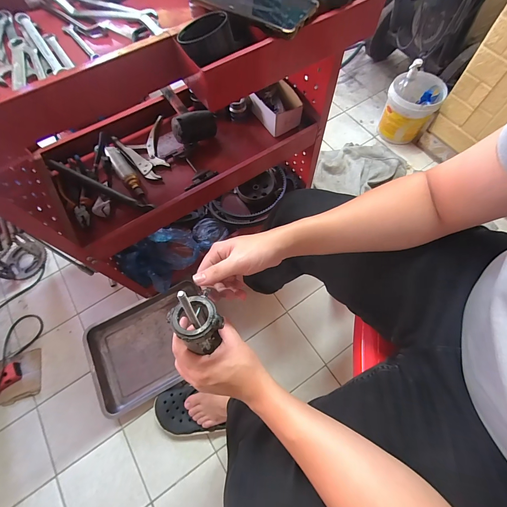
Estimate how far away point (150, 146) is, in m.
0.689
